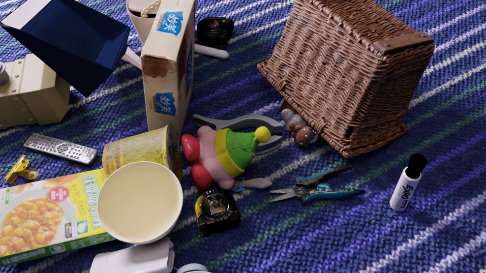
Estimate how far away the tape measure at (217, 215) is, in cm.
68.2
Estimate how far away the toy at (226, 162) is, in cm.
70.2
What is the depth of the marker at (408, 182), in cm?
64.5
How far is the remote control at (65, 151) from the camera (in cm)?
78.3
